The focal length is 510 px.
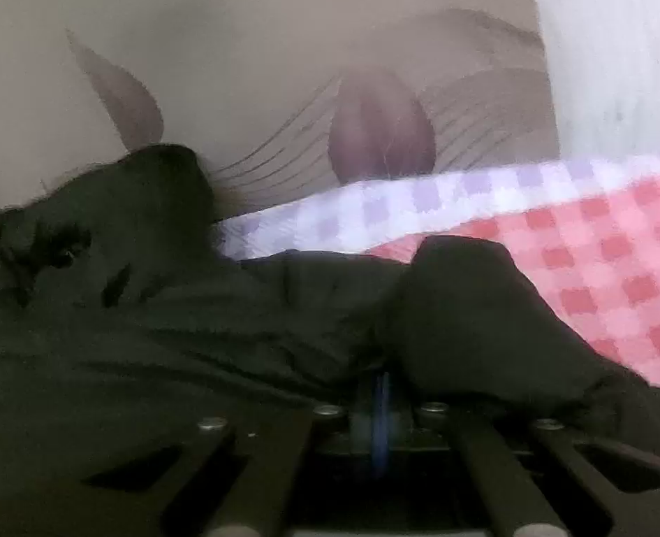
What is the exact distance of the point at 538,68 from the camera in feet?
0.735

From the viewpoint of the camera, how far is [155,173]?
276mm

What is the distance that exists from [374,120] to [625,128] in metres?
0.131

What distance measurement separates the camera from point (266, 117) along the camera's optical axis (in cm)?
26.1

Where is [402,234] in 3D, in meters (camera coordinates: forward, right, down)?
(0.248, 0.034, -0.016)

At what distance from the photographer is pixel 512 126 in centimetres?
24.5

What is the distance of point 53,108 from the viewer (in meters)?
0.292

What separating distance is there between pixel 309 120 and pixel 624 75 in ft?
0.529

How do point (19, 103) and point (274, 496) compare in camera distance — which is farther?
point (19, 103)

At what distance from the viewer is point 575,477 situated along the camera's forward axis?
66 millimetres

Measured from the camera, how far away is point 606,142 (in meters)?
0.239

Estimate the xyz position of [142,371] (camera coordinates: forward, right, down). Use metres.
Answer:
(0.161, -0.062, 0.033)

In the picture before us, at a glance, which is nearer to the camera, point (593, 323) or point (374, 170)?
point (593, 323)

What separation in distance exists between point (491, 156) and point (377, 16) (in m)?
0.093

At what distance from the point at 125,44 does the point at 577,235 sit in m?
0.239

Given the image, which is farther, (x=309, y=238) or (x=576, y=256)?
(x=309, y=238)

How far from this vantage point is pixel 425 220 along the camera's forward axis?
249 mm

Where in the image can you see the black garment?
(163, 313)
